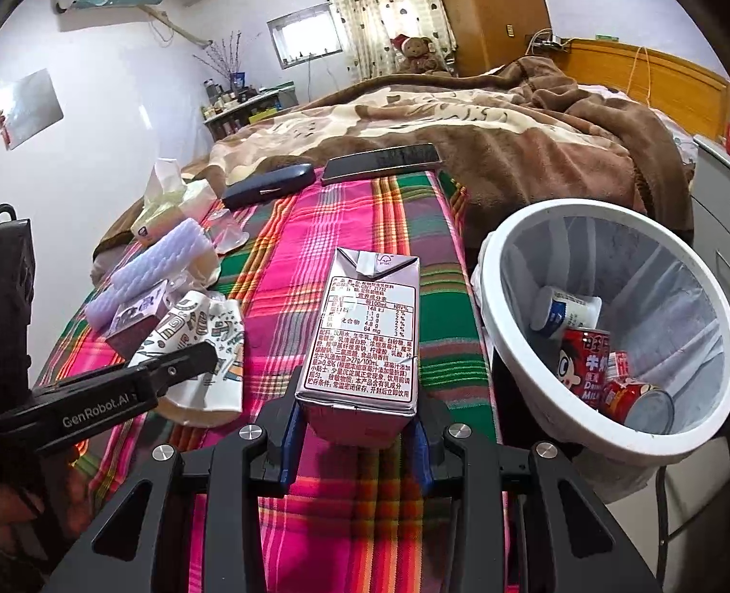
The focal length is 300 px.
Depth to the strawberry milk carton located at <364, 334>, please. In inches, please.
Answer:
3.8 in
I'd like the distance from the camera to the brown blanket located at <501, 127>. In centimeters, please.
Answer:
52.8 cm
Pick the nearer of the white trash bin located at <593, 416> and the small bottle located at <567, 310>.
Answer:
the white trash bin
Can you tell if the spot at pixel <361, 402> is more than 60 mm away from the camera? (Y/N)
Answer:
Y
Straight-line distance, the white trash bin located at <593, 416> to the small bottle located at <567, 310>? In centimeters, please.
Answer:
16.9 cm
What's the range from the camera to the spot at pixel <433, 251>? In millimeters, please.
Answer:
222 mm
